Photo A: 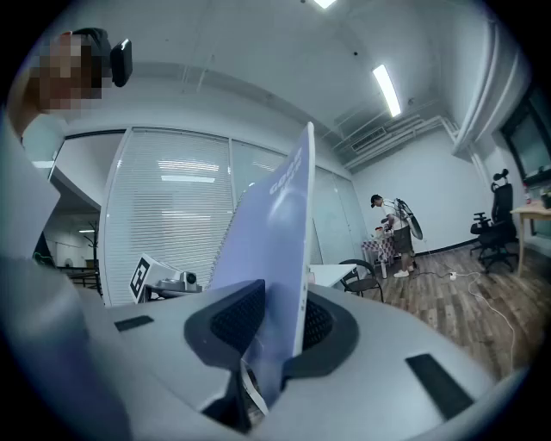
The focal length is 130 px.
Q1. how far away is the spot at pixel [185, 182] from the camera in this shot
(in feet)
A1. 3.2

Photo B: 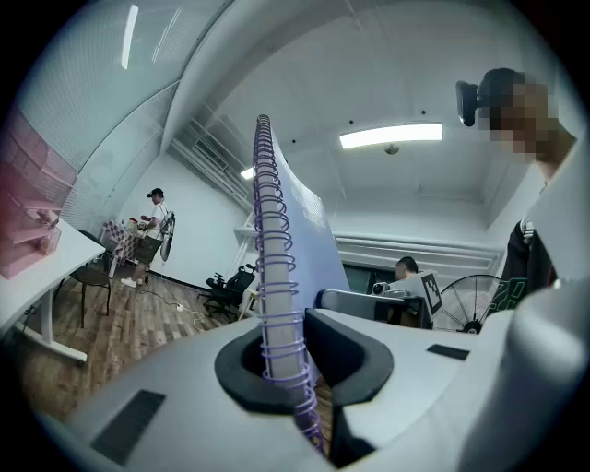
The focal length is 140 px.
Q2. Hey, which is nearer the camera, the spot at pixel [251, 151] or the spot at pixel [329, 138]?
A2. spot at pixel [329, 138]

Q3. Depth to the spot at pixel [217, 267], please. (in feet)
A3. 11.5

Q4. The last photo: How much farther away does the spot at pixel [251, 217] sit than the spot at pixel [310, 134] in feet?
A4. 6.1

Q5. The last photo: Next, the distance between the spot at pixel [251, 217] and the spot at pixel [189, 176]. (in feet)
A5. 6.4

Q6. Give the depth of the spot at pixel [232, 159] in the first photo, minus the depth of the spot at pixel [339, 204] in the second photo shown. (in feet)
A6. -5.1

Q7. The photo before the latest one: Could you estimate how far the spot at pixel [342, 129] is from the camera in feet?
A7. 8.5

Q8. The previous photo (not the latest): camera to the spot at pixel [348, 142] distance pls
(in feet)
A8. 9.4

